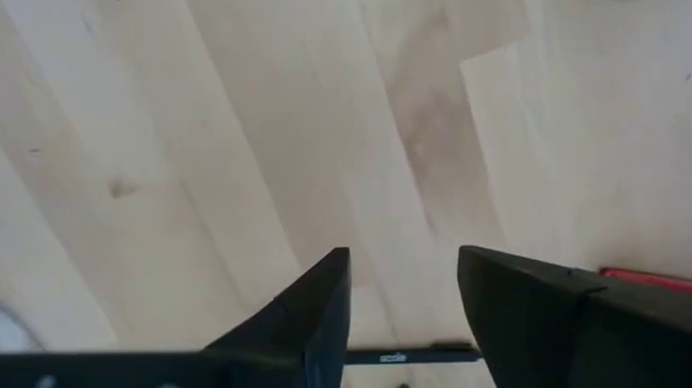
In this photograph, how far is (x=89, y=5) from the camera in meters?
0.233

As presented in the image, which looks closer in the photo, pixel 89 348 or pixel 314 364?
pixel 314 364

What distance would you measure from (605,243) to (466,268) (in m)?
0.245

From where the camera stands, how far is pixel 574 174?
266mm

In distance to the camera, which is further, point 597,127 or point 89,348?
point 89,348

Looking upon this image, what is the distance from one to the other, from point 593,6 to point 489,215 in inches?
5.75

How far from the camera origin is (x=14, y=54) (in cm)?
24.0

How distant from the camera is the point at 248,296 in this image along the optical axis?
0.933 feet

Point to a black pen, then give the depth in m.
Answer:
[408,355], 0.298 m

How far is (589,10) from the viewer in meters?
0.238

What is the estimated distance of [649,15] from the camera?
0.239 m

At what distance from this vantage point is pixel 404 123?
25.4 cm

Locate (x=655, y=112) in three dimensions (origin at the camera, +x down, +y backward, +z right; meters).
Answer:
(-0.056, -0.256, 0.210)

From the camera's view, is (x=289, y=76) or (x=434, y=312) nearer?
(x=289, y=76)

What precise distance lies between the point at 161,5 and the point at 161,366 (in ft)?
0.826

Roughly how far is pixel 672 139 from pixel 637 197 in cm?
4.5

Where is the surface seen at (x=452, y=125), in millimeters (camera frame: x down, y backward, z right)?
(-44, -255, 70)

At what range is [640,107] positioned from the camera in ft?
0.834
